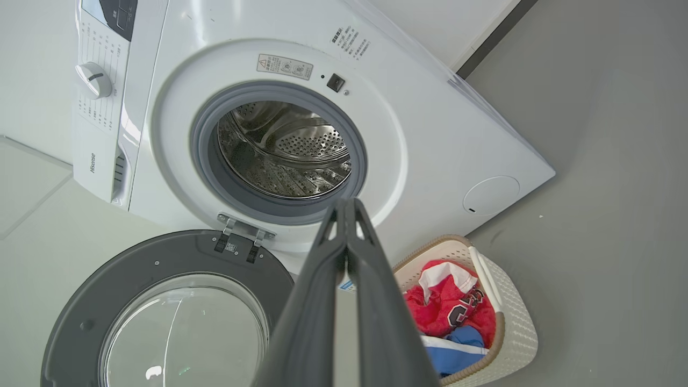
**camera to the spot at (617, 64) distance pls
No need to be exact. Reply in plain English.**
Estimated at 52 cm.

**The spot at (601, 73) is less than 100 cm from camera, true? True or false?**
true

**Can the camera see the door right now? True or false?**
true

